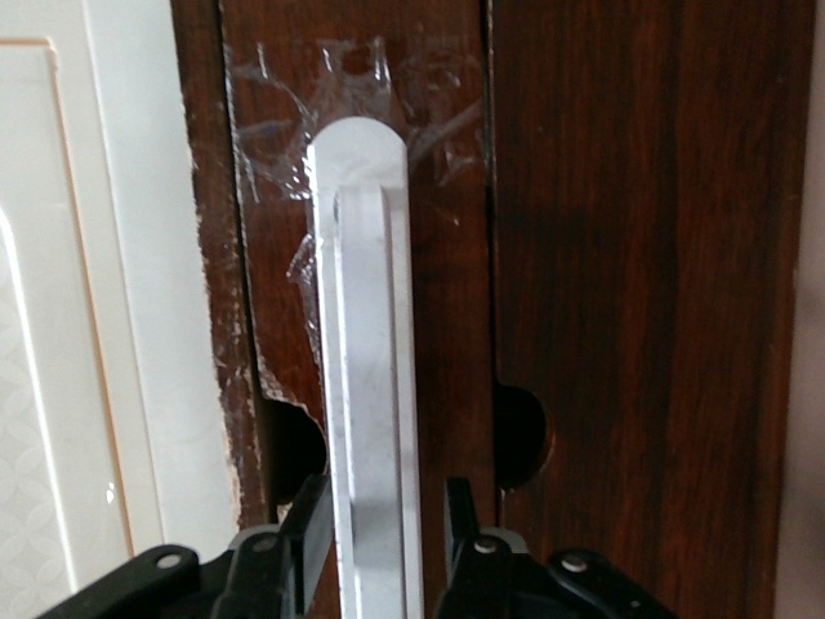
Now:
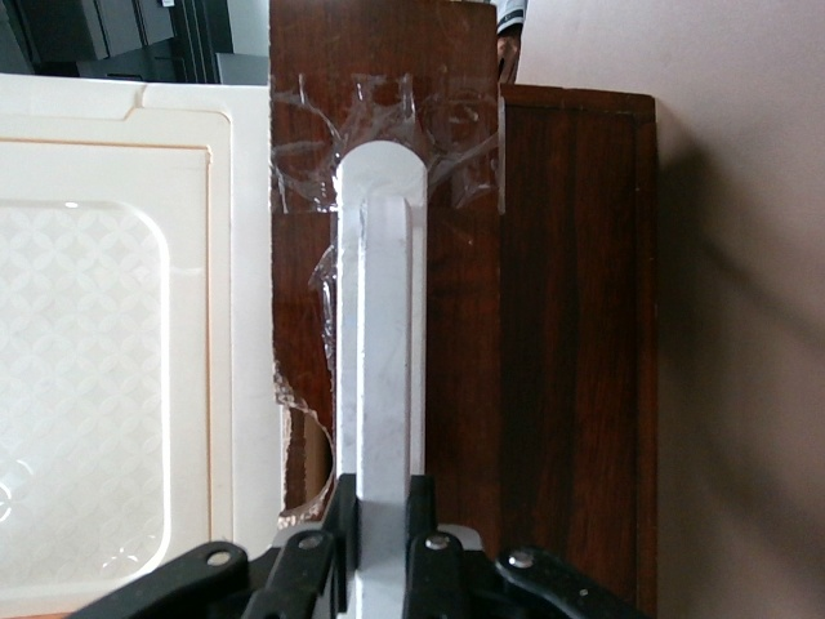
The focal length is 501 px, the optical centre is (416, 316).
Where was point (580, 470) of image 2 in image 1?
[669, 515]
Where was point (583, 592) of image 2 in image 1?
on the gripper
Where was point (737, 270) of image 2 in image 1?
out of view
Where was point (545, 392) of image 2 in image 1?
[622, 412]
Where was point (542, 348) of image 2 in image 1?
[617, 348]
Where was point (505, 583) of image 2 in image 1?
on the gripper
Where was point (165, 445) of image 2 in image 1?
[61, 515]
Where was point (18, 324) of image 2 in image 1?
out of view
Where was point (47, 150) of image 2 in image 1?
out of view
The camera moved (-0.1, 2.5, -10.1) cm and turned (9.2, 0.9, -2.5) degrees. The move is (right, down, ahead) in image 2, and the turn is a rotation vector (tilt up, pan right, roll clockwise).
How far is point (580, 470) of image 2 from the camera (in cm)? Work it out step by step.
In image 1: (669, 515)
Lens distortion: small
Without the rotation = (669, 515) rotated by (-9.2, -0.9, 2.5) degrees = (669, 625)
Parallax in y = 625 − 470 = 155 px
Pixels from centre = 625 − 316 = 309 px
Depth = (focal length × move down − pixels from centre × move ahead) / parallax = (501 × 2.5 − 309 × (-10.1)) / 155 = (1252.5 − (-3120.9)) / 155 = 4373.4 / 155 = 28.2 cm
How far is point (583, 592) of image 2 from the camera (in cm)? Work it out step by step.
In image 1: it moves with the camera, so can't triangulate
Estimated depth ≈ 9.8 cm
